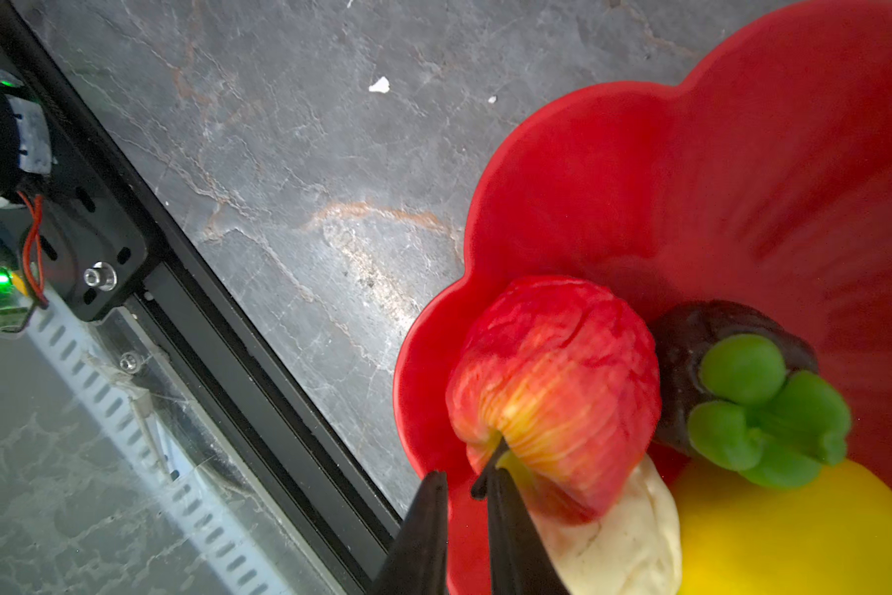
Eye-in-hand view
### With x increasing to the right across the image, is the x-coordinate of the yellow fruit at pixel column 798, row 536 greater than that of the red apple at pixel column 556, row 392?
yes

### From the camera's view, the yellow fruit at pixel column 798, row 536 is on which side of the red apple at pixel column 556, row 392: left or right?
right

